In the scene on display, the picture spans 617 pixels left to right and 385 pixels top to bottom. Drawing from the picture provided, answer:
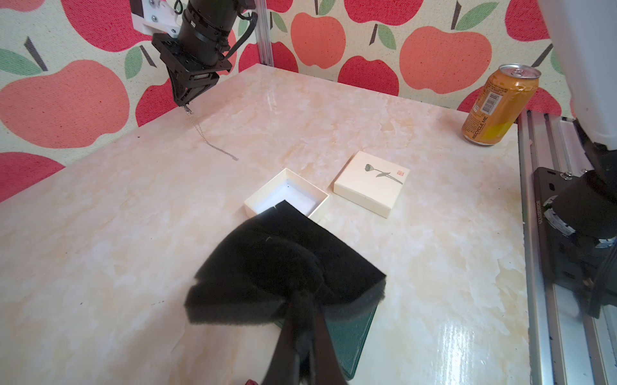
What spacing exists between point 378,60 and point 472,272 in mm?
530

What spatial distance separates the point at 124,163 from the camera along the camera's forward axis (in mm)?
404

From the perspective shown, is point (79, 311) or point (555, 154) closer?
point (79, 311)

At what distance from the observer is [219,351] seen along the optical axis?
0.698ft

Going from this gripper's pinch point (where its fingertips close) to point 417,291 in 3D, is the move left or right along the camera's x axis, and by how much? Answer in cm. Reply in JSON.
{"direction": "right", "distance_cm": 12.7}

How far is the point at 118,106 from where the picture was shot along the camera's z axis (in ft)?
1.546

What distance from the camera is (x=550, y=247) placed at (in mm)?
261

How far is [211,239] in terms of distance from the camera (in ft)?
0.967

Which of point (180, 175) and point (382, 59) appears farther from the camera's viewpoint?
point (382, 59)

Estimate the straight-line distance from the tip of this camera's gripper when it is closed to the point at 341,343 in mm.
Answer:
121

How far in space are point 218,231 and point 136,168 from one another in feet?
0.733

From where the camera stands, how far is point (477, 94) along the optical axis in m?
0.508

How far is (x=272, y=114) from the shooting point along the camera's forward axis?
502 mm

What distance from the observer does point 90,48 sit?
408 millimetres

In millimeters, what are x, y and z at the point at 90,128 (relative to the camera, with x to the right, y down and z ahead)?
(-440, -115, 445)

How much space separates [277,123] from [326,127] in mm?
108

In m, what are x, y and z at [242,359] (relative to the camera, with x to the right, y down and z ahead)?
(-0.060, 0.156, 0.208)

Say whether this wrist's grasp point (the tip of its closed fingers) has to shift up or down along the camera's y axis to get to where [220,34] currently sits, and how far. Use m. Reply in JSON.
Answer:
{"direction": "up", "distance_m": 0.237}

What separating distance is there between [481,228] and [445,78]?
0.392 m

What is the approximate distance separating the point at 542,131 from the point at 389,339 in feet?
1.642

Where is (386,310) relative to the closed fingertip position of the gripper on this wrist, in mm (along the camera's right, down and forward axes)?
(88, 73, 136)

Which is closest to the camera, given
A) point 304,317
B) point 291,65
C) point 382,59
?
point 304,317

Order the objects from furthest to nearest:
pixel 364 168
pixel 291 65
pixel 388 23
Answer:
pixel 291 65
pixel 388 23
pixel 364 168

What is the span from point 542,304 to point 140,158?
61.8cm

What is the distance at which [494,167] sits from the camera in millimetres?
365

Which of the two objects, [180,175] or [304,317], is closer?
[304,317]

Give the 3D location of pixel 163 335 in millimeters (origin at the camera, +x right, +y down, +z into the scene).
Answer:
(-146, 143, 224)
